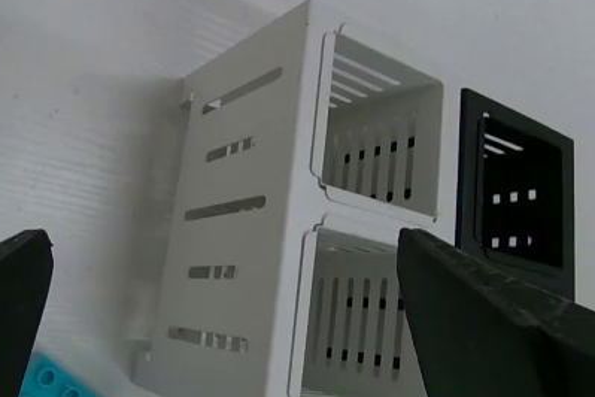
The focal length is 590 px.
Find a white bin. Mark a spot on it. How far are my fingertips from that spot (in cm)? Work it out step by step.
Where the fingertips would meet: pixel (219, 242), depth ≈ 14.9 cm
White bin: pixel (319, 151), depth ≈ 25.3 cm
Forward = object depth - fingertip depth = 25.3 - 14.9 = 10.4 cm
Right of the fingertips ≈ 3.9 cm
Down from the fingertips ≈ -2.8 cm
Total distance = sqrt(forward^2 + right^2 + down^2) = sqrt(10.4^2 + 3.9^2 + (-2.8)^2) = 11.5 cm
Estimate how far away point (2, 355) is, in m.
0.122
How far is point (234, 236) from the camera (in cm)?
26.9
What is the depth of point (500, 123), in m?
0.329
